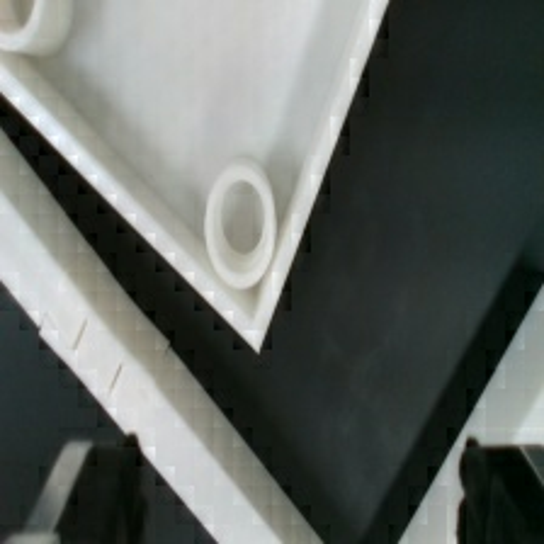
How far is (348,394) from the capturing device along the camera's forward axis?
21.5 cm

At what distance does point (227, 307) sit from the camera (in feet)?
0.580

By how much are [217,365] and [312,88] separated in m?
0.097

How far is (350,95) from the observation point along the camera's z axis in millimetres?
165

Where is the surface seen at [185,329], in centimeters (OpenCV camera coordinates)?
(-4.9, 1.9, 20.9)

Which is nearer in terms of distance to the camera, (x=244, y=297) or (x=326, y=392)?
(x=244, y=297)

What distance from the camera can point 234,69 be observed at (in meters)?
0.190

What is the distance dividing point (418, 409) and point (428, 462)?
20mm

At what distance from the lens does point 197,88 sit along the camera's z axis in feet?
0.625

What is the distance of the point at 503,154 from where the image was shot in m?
0.198

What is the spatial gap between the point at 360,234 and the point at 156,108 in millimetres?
110

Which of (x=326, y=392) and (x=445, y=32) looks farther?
(x=326, y=392)

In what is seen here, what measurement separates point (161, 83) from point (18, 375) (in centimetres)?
12.1

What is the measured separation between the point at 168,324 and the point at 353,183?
0.352ft

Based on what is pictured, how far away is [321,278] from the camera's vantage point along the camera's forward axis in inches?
8.09

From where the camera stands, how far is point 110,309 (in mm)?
189

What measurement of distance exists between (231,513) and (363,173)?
0.119 m

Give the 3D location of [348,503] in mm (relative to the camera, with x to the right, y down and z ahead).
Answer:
(42, 78, 225)

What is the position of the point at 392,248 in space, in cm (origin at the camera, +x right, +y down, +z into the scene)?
(6.2, -0.6, 20.4)

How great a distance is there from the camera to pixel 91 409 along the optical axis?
0.701 feet
